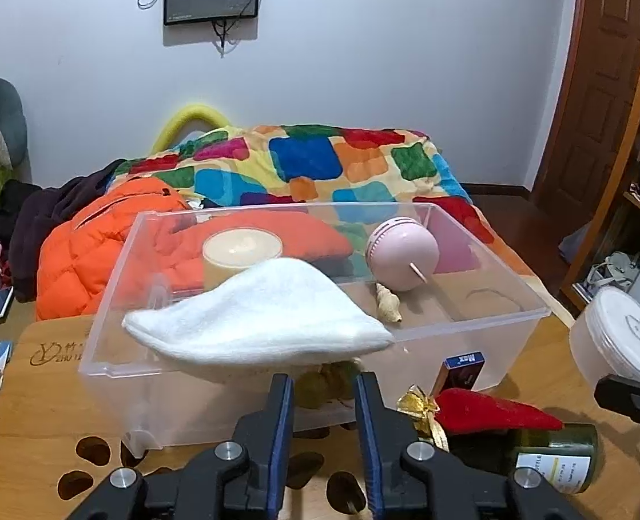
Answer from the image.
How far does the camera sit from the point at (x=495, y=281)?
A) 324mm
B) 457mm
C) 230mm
C
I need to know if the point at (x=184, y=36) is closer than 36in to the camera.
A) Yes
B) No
B
